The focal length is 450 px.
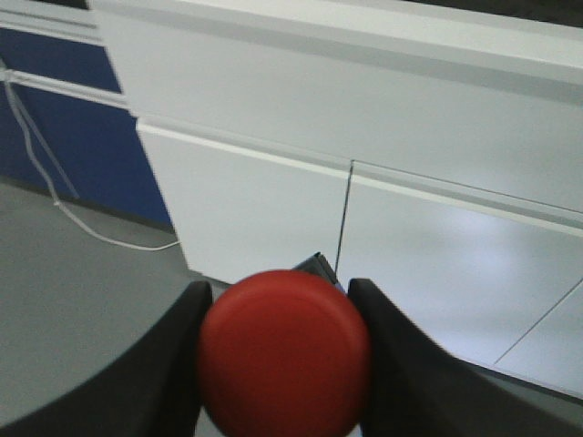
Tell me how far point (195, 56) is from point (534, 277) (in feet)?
1.88

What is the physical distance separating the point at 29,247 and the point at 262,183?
934 millimetres

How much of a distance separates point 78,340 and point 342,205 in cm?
82.1

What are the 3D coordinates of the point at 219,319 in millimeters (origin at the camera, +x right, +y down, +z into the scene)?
(-13, 26, 96)

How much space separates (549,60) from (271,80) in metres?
0.30

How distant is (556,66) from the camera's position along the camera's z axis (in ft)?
1.42

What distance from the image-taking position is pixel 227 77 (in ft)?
1.90

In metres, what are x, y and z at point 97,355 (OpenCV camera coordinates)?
(-0.441, 0.375, 1.089)

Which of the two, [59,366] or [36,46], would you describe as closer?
[36,46]

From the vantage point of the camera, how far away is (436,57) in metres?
0.47

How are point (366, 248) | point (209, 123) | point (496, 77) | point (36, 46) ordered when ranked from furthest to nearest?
point (36, 46) > point (366, 248) > point (209, 123) > point (496, 77)

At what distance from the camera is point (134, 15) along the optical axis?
0.55 meters

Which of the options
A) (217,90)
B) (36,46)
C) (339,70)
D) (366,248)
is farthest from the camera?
(36,46)

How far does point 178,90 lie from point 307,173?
21.6cm

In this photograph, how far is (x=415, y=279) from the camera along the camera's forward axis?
78.1cm

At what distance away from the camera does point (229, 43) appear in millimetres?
537

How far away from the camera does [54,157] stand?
1168mm

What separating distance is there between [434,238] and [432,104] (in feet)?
0.78

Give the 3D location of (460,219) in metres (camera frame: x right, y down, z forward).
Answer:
(0.245, 0.029, 0.622)

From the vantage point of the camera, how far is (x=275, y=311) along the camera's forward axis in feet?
0.31

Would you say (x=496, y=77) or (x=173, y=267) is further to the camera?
(x=173, y=267)

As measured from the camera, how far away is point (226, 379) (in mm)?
93
